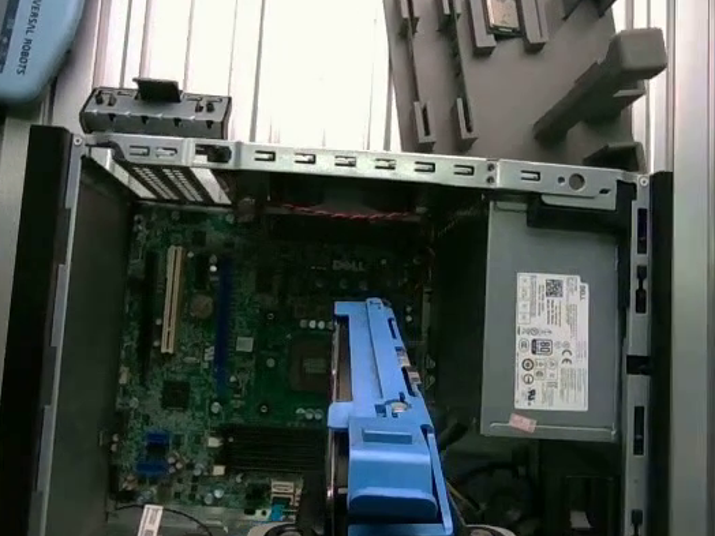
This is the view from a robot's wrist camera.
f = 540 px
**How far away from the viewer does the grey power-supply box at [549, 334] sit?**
Approx. 0.310 metres

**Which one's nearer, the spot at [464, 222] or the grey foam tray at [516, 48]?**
The spot at [464, 222]

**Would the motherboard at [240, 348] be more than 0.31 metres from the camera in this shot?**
Yes

